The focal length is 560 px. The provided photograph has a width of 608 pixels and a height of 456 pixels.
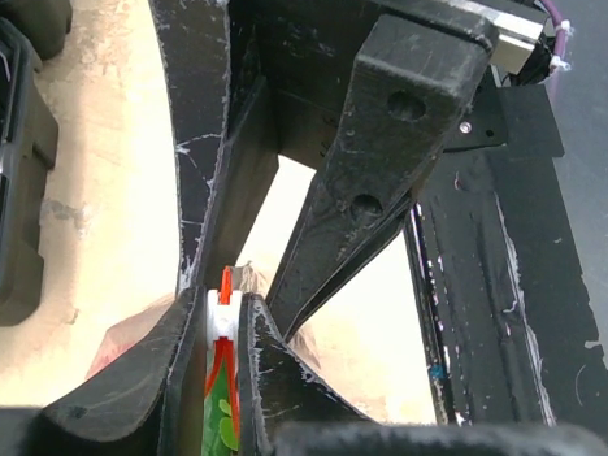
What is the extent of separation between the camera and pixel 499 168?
1.492ft

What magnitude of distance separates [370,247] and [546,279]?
1.067 feet

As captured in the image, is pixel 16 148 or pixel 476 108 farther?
pixel 476 108

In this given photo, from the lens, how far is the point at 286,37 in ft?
0.423

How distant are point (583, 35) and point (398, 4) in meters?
0.461

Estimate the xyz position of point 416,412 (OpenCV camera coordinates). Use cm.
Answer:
(7.8, 12.9, 40.6)

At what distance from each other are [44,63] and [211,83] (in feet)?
1.344

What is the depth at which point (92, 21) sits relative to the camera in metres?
0.482

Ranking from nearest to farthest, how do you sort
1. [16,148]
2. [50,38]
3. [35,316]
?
1. [16,148]
2. [35,316]
3. [50,38]

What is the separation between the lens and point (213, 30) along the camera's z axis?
117 millimetres

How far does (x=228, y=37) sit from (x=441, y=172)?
35.7cm

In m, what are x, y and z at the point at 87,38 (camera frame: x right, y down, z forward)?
(-0.193, -0.169, 0.476)

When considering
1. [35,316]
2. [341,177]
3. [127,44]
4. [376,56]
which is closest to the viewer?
[376,56]

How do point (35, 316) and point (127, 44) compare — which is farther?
point (127, 44)

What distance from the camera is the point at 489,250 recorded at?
43.7cm

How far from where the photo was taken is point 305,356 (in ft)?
1.335

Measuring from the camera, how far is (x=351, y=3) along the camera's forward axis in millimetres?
111

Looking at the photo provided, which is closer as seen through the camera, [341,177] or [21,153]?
[341,177]

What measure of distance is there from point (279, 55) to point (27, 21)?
1.156 feet

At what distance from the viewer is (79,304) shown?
16.11 inches

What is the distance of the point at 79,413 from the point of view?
7.0cm

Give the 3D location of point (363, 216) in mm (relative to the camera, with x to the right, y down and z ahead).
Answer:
(14, -3, 136)

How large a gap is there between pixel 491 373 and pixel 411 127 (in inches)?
13.39
